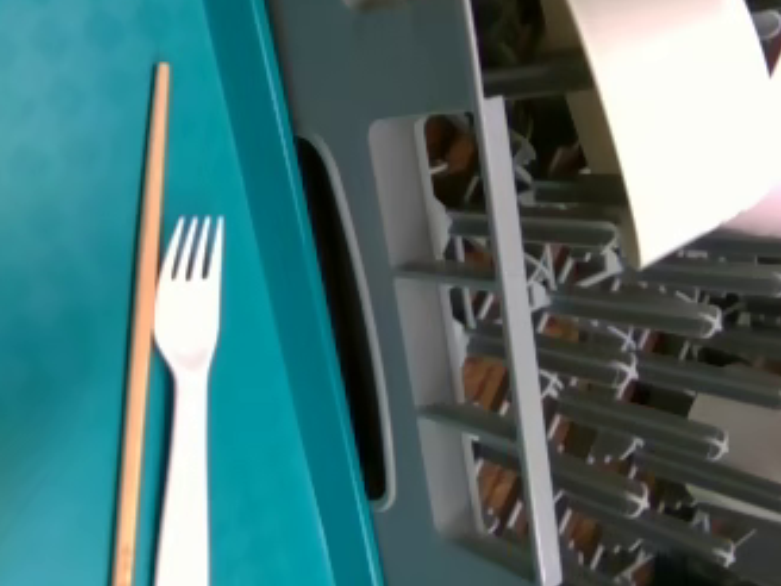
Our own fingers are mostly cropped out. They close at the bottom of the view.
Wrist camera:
(1) What distance lies between the dish rack seen at <529, 468> and the tips of the gripper in inches? No need to be exact.
Solution: 7 inches
